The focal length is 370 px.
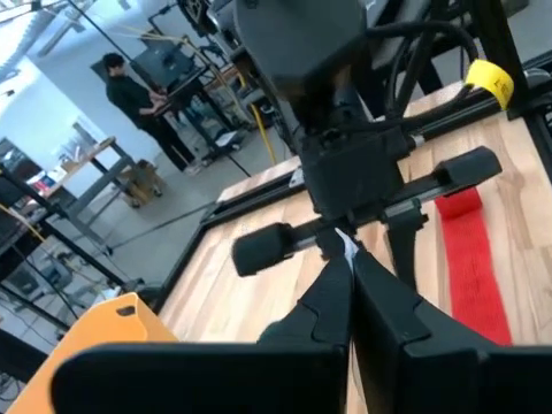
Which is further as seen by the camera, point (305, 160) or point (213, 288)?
point (213, 288)

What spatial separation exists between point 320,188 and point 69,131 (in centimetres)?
520.7

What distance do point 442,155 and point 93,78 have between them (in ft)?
16.666

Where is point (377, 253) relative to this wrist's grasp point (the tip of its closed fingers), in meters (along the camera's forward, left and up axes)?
(0.401, -0.121, -0.045)

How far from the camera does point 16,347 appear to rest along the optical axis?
5.983 ft

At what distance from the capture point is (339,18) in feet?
0.601

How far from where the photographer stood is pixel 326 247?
0.246 m

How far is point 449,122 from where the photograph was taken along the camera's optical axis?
0.615 metres

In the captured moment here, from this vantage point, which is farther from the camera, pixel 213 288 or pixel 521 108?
pixel 213 288

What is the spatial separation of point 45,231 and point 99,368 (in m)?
3.250

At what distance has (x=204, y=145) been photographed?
4.575 meters

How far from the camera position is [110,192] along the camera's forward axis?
4.568 metres

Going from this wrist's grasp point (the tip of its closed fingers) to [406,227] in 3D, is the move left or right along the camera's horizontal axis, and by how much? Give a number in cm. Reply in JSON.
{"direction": "right", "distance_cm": 6.3}

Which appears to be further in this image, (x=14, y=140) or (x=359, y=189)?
(x=14, y=140)

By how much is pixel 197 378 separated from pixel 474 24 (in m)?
0.620

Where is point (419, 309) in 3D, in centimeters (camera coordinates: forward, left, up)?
(6.8, -2.7, -1.9)

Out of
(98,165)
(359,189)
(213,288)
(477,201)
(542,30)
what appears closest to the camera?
(359,189)

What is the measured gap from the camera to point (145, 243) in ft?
12.884

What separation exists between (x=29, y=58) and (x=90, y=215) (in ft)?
6.574

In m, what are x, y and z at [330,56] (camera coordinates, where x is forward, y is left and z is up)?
(0.185, -0.028, 0.075)

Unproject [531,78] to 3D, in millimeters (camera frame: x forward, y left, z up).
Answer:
(527, -389, 196)

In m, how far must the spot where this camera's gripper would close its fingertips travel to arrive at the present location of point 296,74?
0.119

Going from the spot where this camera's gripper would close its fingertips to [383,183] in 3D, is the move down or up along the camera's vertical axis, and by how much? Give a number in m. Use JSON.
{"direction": "up", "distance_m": 0.036}

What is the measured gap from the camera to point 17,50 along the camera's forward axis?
4.555 m

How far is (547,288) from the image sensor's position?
0.324 m

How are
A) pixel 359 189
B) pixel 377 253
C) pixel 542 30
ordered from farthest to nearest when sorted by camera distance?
pixel 542 30 → pixel 377 253 → pixel 359 189

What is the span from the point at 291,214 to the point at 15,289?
337.2 cm
